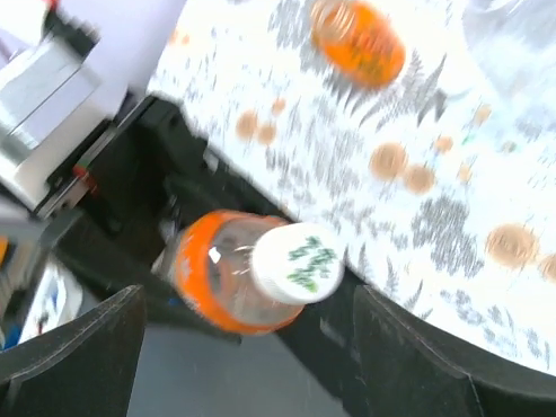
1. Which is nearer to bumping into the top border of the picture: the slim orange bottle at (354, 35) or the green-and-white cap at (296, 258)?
the slim orange bottle
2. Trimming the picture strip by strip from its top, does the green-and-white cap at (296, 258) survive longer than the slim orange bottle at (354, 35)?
yes
